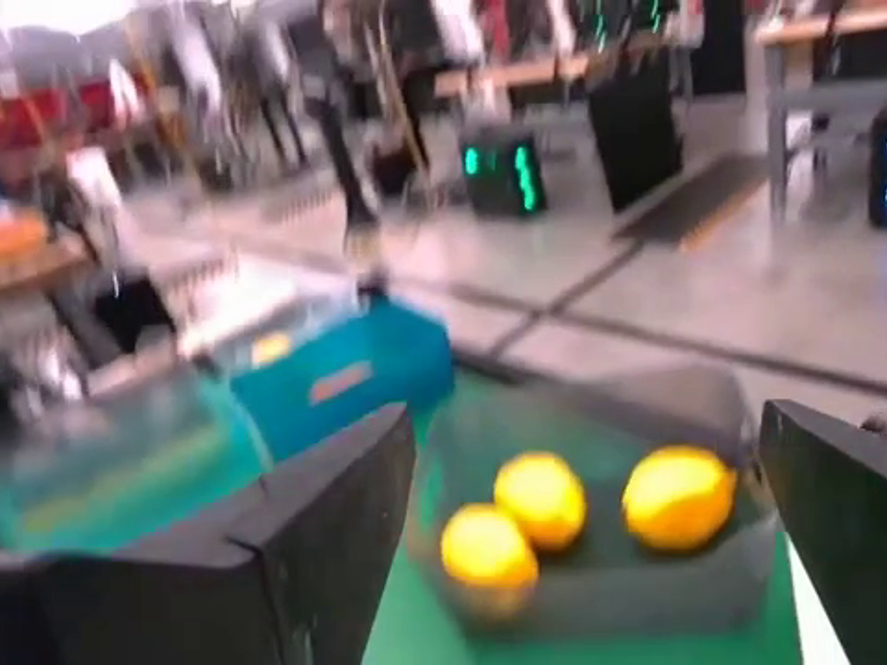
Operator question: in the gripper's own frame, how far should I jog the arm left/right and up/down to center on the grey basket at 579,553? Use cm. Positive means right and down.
(2.4, 21.2)
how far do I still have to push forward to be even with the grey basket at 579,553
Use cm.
21.9
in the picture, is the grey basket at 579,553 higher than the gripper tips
no
